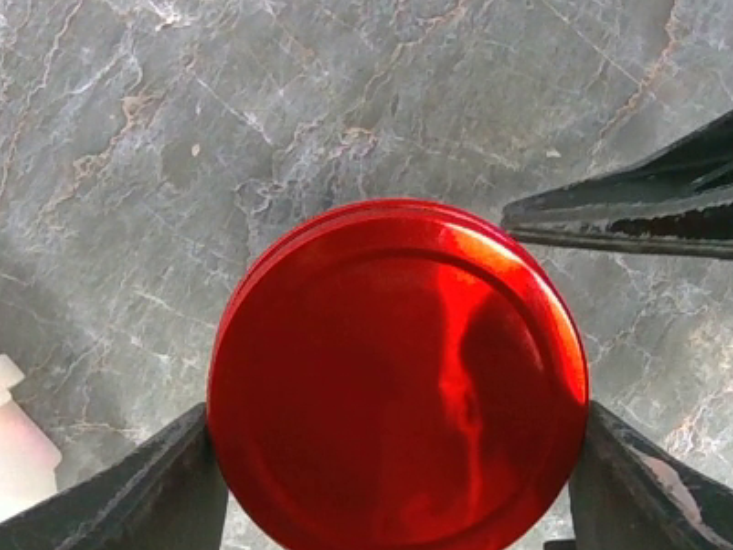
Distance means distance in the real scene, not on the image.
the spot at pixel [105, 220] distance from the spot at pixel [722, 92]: 7.7 in
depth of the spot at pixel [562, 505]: 10.1 in
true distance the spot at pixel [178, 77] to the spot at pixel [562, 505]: 7.2 in
